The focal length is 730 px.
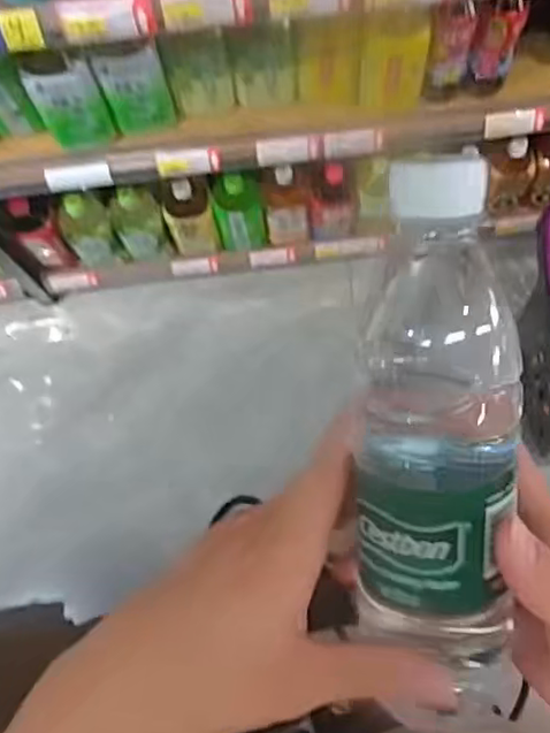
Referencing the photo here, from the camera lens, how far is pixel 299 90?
1.063 metres

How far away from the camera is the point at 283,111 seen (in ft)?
3.608

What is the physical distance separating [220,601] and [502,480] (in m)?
0.117

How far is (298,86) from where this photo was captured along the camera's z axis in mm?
1057

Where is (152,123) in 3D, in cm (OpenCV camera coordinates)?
(-17.5, -35.0, 107.1)

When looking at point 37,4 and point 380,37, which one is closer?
point 37,4

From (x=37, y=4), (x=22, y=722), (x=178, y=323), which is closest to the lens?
(x=22, y=722)

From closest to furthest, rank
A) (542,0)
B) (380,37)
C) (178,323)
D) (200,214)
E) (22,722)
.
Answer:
(22,722), (380,37), (542,0), (200,214), (178,323)

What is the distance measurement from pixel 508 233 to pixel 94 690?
139.1cm

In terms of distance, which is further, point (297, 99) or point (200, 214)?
point (200, 214)

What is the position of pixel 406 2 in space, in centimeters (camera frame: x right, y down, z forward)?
(15.0, -41.1, 82.2)

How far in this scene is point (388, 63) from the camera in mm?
1004

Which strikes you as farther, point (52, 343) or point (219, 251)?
point (52, 343)

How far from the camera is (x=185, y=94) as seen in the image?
3.419 ft

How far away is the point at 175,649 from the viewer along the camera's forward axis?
28.3 cm

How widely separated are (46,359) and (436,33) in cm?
100.9

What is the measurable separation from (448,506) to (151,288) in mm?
1297

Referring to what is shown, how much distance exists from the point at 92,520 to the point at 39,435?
8.18 inches

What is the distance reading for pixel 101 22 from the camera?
0.803 m

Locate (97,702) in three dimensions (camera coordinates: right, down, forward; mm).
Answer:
(-67, 127, 280)

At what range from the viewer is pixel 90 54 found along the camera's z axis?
0.930m

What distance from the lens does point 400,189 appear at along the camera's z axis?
131.6 centimetres

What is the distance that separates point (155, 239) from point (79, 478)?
54.1cm
